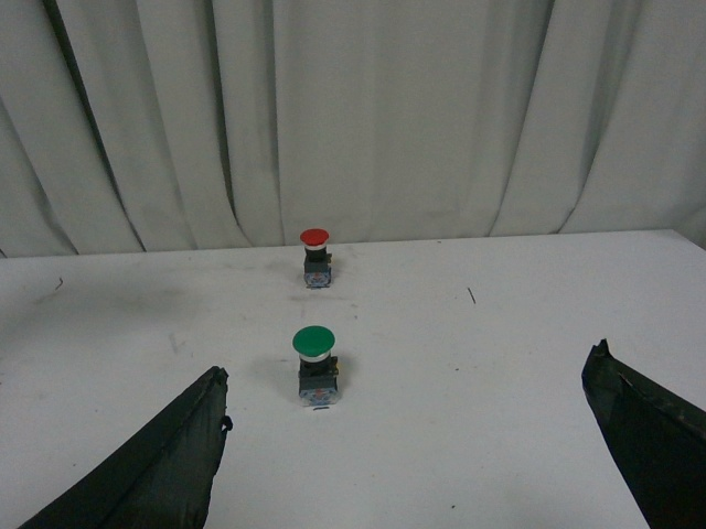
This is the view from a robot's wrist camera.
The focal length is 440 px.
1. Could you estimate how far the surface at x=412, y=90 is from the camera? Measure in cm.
57.9cm
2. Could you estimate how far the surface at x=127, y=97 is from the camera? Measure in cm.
57.3cm
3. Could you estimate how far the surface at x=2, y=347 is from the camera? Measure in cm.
52.5cm
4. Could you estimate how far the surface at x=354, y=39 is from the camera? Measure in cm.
54.0cm
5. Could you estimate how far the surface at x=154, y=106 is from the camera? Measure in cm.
58.3cm
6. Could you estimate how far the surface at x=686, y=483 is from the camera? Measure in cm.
7.0cm
